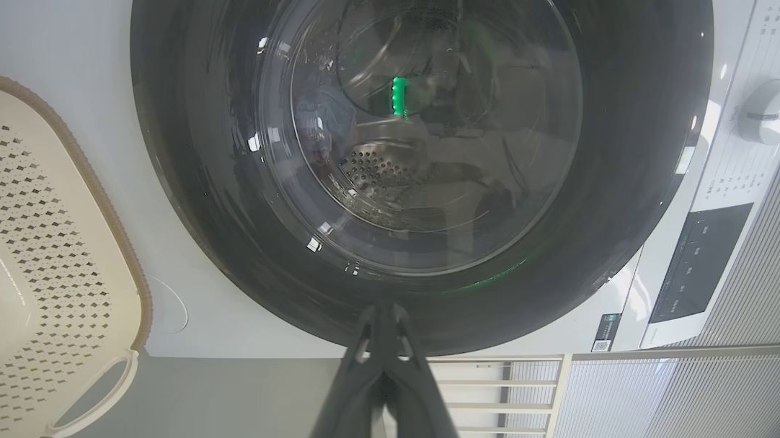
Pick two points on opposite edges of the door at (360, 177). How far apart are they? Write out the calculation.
Real span ≈ 44.7 cm
Endpoints: (159, 177), (680, 177)
Span in pixels = 680 - 159 = 521 px
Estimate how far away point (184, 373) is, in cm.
61.8
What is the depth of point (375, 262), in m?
0.379
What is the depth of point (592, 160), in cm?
29.9
